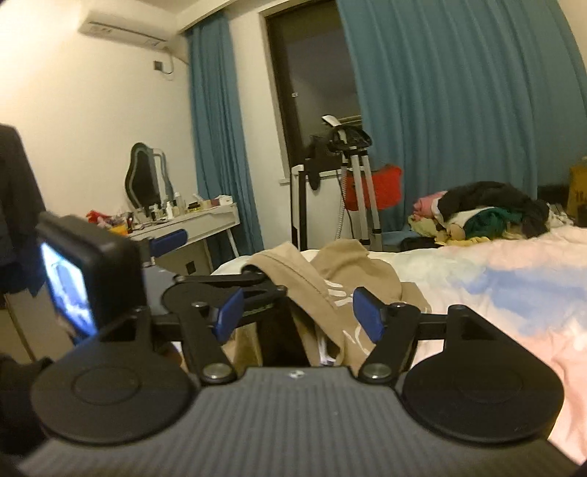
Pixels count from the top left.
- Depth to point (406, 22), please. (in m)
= 1.28
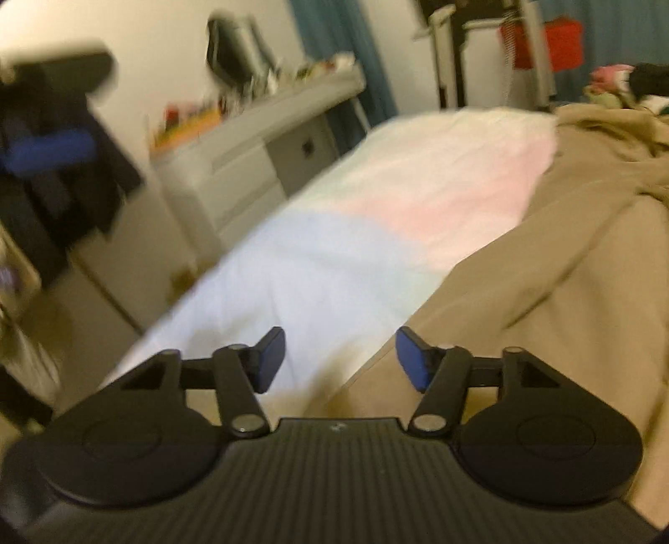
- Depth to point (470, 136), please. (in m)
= 0.47
